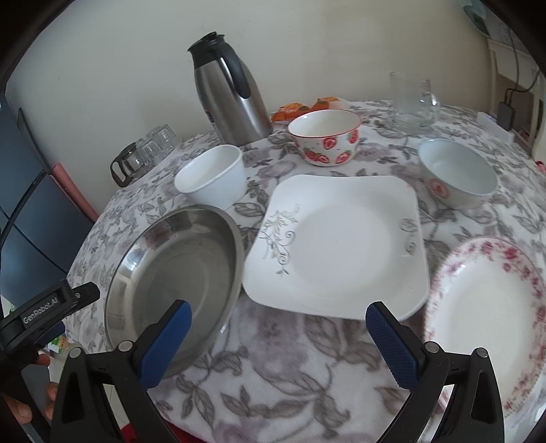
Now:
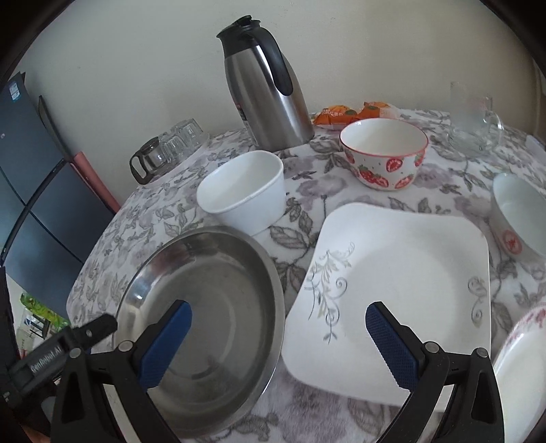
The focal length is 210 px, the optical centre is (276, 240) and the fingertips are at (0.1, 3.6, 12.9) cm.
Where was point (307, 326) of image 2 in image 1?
[262, 264]
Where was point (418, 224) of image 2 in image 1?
[351, 185]
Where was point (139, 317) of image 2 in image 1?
[130, 285]
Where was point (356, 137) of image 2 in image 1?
[303, 127]
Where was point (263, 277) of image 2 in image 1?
[230, 238]
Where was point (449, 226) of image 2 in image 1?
[378, 183]
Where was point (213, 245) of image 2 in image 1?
[190, 220]
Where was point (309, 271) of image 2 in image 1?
[262, 225]
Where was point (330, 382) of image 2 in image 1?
[285, 303]
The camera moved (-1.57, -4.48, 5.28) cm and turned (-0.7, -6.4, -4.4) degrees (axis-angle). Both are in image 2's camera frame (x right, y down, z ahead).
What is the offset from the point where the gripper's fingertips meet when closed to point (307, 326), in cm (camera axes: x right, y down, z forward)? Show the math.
In image 1: (262, 264)
Lens distortion: too large to triangulate
Depth by eye ≈ 14.9 cm
Right of the camera ≈ 2.3 cm
Down from the camera ≈ 6.5 cm
From the fingertips = (right, down, depth) - fingertips = (2.3, 6.5, 14.9) - (0.1, 3.6, 12.9) = (2.2, 2.9, 2.0) cm
Would closing now pinch that exact spot? no
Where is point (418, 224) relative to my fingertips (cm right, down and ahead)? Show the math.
In image 1: (351, 185)
Lens distortion: too large to triangulate
Depth by eye ≈ 16.6 cm
Right of the camera ≈ 13.4 cm
Down from the camera ≈ -1.5 cm
From the fingertips = (right, down, depth) - fingertips = (13.4, -1.5, 16.6) - (0.1, 3.6, 12.9) = (13.3, -5.1, 3.7) cm
Would closing now pinch that exact spot? no
